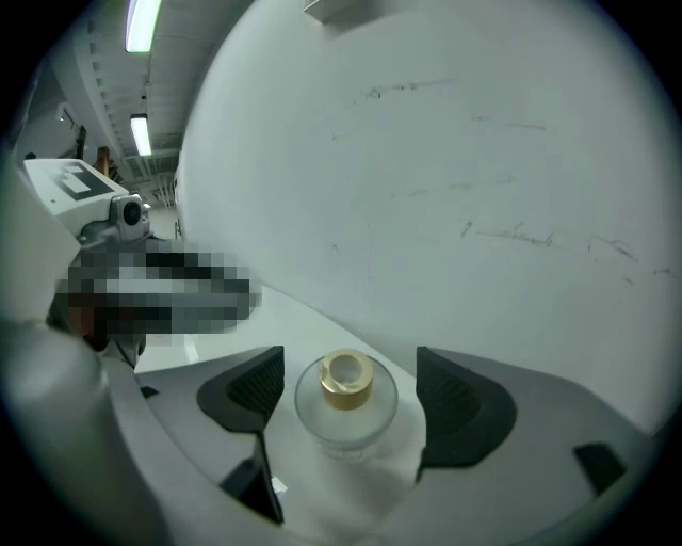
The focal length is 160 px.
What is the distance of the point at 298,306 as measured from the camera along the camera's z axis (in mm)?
325

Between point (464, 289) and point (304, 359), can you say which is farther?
point (304, 359)

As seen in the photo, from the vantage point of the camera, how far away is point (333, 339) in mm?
264

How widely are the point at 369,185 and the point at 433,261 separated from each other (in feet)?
0.36

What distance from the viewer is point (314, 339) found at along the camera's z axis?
10.62 inches

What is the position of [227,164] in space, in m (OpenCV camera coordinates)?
(-0.362, -0.336, 0.390)

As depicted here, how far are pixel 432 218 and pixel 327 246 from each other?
0.476 feet

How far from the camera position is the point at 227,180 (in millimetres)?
408

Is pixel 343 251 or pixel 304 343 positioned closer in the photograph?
pixel 343 251

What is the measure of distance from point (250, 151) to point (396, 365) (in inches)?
20.55

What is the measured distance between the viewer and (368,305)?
224 millimetres

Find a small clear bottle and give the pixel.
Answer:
(347, 404)

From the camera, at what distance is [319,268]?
0.859 ft

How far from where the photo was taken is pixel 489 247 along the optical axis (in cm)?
11.7

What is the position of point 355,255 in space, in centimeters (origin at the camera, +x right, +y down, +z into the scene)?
(1.7, -2.1, 21.1)

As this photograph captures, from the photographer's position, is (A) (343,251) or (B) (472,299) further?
(A) (343,251)

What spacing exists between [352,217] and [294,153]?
0.15m

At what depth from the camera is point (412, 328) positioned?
0.628 ft
